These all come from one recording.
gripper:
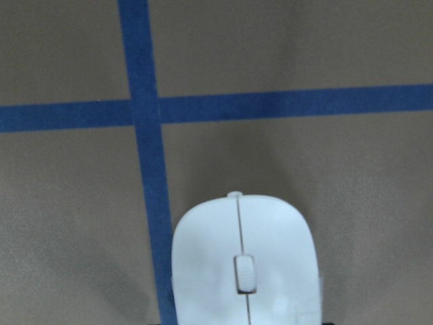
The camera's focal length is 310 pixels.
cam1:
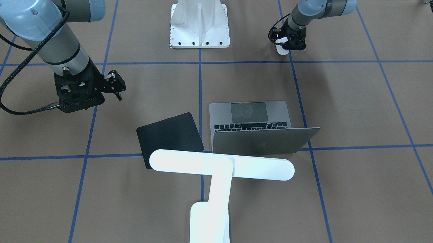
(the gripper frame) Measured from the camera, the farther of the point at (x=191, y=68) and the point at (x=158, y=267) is the point at (x=158, y=267).
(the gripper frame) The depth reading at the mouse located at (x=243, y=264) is twelve centimetres.
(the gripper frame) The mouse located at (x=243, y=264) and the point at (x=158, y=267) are four centimetres apart.
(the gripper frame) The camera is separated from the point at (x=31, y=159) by twelve centimetres.
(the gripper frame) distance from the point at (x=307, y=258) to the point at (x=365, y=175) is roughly four centimetres
